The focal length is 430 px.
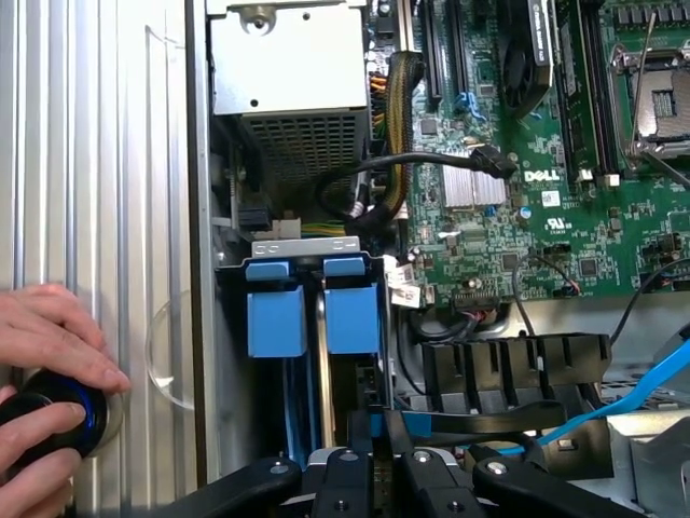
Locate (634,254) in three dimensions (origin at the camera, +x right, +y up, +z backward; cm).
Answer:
(21.8, 0.7, -31.6)

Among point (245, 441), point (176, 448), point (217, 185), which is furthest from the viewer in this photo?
point (176, 448)

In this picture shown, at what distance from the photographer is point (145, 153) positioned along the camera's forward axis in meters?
0.347

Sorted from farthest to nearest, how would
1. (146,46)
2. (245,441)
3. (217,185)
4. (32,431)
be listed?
(146,46), (32,431), (245,441), (217,185)

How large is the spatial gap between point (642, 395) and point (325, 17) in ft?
0.709

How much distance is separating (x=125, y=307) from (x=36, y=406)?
0.089 m

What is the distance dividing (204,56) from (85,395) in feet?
0.807

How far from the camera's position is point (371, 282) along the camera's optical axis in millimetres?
177

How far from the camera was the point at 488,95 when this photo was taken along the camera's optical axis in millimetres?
328

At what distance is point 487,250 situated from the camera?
1.034 feet

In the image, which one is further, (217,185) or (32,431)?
(32,431)

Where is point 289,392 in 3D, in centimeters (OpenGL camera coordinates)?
(-2.5, -5.8, -19.0)

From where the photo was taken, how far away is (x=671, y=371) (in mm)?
195

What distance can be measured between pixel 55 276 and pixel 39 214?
0.176 feet

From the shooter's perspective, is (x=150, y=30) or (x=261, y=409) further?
(x=150, y=30)

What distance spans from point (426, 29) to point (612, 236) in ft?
0.698

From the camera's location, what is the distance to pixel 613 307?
1.061 feet

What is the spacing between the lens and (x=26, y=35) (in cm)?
35.7

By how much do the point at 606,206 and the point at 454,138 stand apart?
12.6 cm

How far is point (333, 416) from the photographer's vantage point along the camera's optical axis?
17.4 centimetres

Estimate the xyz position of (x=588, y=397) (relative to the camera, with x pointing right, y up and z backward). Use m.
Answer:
(0.134, -0.073, -0.230)

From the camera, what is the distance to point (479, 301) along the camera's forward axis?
0.308m

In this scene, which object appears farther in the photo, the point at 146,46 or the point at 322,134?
the point at 146,46
